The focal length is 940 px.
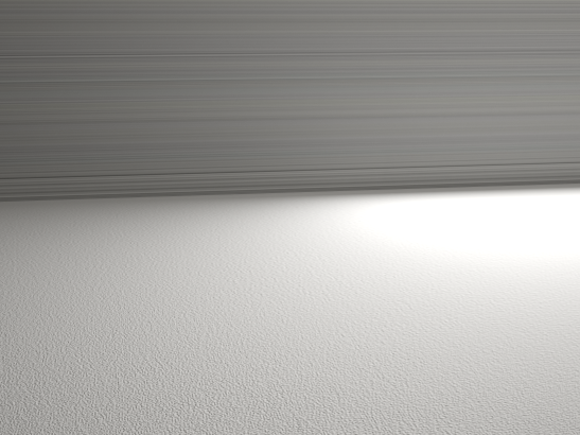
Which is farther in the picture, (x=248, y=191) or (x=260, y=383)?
(x=248, y=191)

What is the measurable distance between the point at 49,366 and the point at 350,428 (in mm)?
710

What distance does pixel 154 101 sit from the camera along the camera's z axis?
12.5ft

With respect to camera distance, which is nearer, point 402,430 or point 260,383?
point 402,430

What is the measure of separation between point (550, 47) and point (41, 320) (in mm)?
2629

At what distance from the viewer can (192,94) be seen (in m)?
3.84

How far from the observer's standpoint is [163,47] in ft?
12.4

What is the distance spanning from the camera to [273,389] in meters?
1.98

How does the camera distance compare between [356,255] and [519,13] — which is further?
[519,13]

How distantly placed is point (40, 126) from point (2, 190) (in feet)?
1.00

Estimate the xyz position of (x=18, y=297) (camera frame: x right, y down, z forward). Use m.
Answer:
(-0.74, 0.22, 2.57)

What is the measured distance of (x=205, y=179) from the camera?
3.92m

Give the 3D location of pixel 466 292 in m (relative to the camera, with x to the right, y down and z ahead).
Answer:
(0.49, 0.21, 2.64)

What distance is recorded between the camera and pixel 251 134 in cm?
392

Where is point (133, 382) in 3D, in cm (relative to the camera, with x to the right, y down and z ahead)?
(-33, 35, 201)

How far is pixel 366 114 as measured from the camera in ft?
13.1

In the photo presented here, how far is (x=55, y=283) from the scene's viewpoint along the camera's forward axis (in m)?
2.70

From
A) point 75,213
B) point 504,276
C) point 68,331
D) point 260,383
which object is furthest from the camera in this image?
point 75,213

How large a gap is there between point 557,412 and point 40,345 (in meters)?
1.16

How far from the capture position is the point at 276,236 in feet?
10.7

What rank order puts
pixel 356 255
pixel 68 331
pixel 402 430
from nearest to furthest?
pixel 402 430
pixel 68 331
pixel 356 255

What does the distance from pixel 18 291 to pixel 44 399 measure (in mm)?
769
